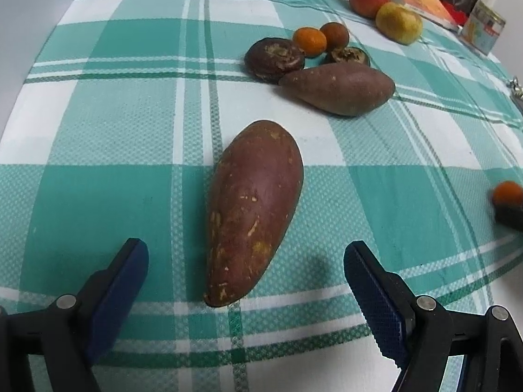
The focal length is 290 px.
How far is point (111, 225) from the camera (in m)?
0.121
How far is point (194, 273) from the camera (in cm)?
11.7
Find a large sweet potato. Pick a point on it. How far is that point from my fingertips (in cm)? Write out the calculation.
Where the fingertips would meet: pixel (244, 241), depth ≈ 13.1 cm
Large sweet potato: pixel (257, 182), depth ≈ 11.2 cm
Ahead = object depth - fingertip depth = 11.2 - 13.1 = -1.9 cm
Right of the fingertips ≈ 0.5 cm
Down from the fingertips ≈ -2.8 cm
Total distance = sqrt(ahead^2 + right^2 + down^2) = sqrt((-1.9)^2 + 0.5^2 + (-2.8)^2) = 3.4 cm
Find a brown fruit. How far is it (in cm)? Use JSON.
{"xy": [270, 59], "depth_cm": 19.5}
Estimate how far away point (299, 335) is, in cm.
10.6
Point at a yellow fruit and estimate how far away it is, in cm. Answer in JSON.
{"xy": [399, 23], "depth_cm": 30.5}
